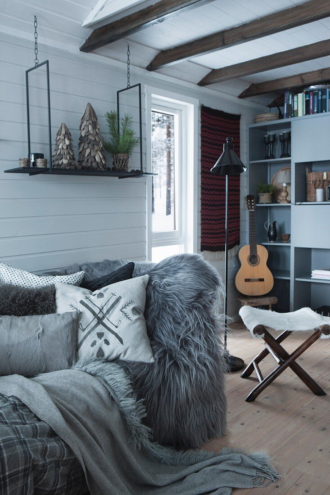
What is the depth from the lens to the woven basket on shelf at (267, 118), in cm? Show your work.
Edges: (254, 119), (278, 115)
Real size across the line of sight ≈ 25.1 cm
Size in the image = √((278 - 254)² + (119 - 115)²) = 24 px
Focal length ≈ 440 px
Distance from the camera = focal length × real size / size in the image = 440 × 25.1 / 24 = 460.2 cm
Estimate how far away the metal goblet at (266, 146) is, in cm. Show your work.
Edges: (267, 134), (267, 159)
Real size across the line of sight ≈ 26.2 cm
Size in the image = 159 - 134 = 25 px
Distance from the camera = focal length × real size / size in the image = 440 × 26.2 / 25 = 461.1 cm
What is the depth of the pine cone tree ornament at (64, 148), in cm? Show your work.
Edges: (63, 122), (63, 169)
Real size across the line of sight ≈ 28.8 cm
Size in the image = 169 - 122 = 47 px
Distance from the camera = focal length × real size / size in the image = 440 × 28.8 / 47 = 269.6 cm
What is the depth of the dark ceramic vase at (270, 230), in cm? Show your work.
Edges: (270, 222), (271, 242)
Real size across the line of sight ≈ 20.9 cm
Size in the image = √((271 - 270)² + (242 - 222)²) = 20 px
Distance from the camera = focal length × real size / size in the image = 440 × 20.9 / 20 = 459.8 cm
